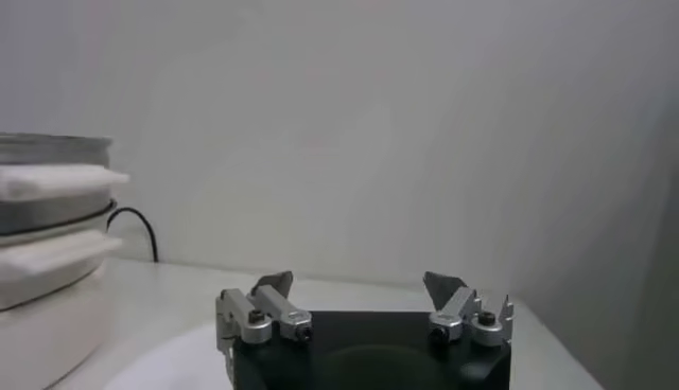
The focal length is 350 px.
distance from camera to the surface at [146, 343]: 38.2 cm
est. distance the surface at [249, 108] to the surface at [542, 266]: 53.5 cm
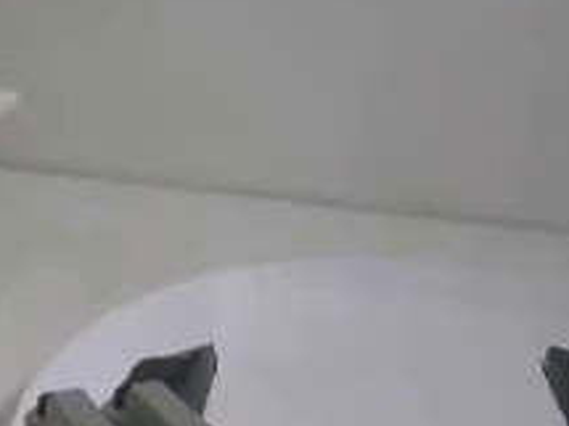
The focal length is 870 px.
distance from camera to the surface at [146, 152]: 66.4 cm
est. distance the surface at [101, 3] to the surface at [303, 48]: 15.0 cm
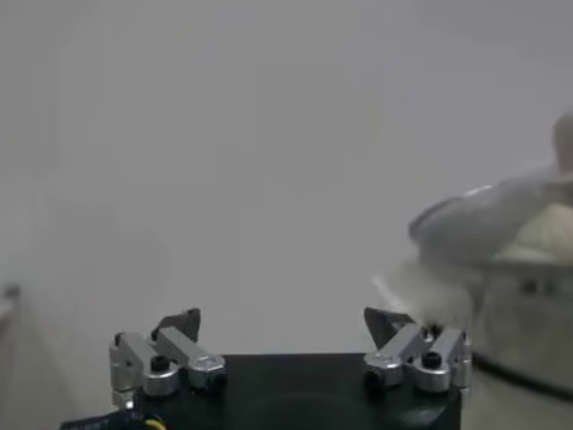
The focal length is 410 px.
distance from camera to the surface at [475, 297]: 23.9 cm
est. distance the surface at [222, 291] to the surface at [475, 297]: 40.7 cm
